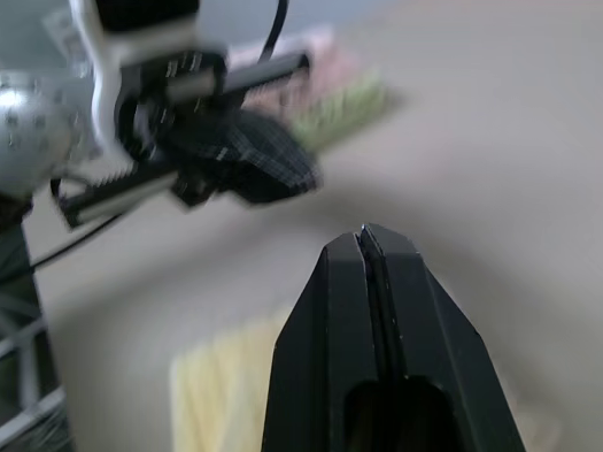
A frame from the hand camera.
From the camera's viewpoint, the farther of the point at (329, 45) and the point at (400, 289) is the point at (329, 45).
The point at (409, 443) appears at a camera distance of 0.06 meters.
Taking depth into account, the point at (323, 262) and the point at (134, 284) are 0.32 meters apart.
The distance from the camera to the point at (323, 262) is 0.08 meters.
